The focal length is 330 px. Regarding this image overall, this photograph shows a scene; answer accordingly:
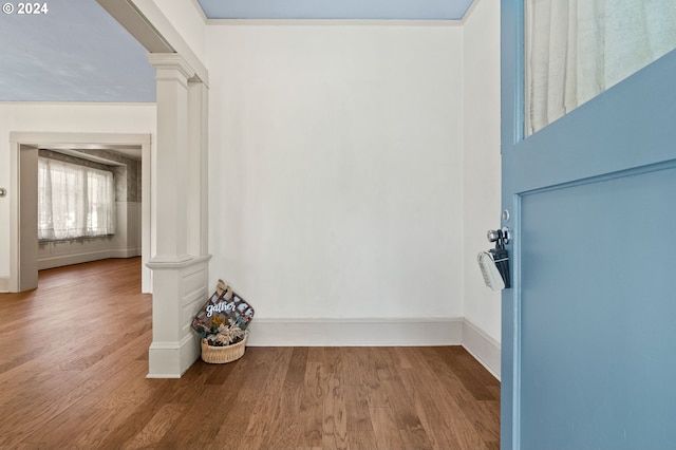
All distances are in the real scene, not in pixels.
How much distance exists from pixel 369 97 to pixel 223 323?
1.90 meters

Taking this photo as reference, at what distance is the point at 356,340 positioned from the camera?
241 cm

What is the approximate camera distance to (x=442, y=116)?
8.04 ft

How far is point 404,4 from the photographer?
2285 millimetres

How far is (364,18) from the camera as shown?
2.43 meters

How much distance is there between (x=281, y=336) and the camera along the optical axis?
2.41 m

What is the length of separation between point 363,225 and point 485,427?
141cm

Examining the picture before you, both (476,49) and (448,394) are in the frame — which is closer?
(448,394)

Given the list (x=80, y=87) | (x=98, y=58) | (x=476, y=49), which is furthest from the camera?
(x=80, y=87)

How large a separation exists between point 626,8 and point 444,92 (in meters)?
1.92

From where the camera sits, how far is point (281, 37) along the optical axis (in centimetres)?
244

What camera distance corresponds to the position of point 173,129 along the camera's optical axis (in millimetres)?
1989

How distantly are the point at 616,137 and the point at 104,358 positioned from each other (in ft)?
9.23

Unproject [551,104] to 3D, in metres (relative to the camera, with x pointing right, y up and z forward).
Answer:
(0.55, 0.31, 0.84)

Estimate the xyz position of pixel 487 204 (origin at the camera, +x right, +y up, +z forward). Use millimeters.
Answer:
(938, 129, 2078)

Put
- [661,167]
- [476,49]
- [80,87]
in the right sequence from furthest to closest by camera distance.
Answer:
1. [80,87]
2. [476,49]
3. [661,167]

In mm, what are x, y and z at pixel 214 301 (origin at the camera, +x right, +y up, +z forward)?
(-859, -535, 2312)

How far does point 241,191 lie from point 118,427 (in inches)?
59.6

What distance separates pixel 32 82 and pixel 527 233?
5.02 metres

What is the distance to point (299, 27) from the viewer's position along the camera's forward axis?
2436 mm

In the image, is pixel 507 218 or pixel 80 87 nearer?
pixel 507 218

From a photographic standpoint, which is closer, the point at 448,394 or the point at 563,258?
the point at 563,258

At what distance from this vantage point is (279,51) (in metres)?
2.44
